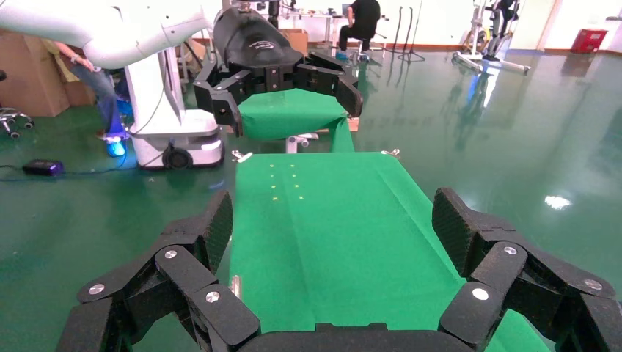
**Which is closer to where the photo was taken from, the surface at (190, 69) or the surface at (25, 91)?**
The surface at (25, 91)

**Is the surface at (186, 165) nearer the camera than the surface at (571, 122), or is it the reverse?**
The surface at (186, 165)

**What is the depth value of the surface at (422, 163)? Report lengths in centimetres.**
207 centimetres

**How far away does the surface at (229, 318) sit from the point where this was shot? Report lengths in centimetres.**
8 centimetres

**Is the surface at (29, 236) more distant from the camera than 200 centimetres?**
No

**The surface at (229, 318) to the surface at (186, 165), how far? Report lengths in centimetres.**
193 centimetres

